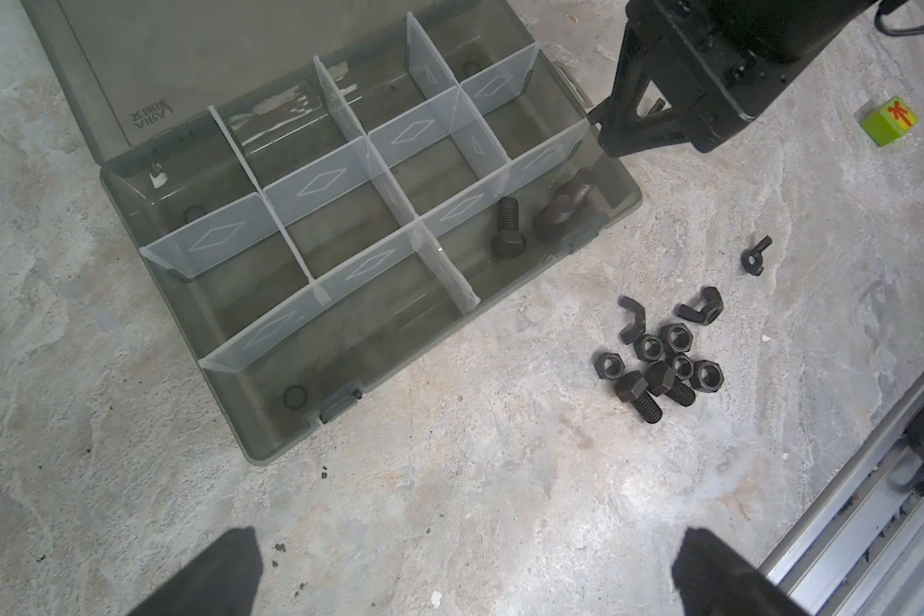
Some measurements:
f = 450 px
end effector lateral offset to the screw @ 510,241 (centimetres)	right by 3
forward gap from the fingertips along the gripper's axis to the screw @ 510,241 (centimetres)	24
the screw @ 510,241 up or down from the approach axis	down
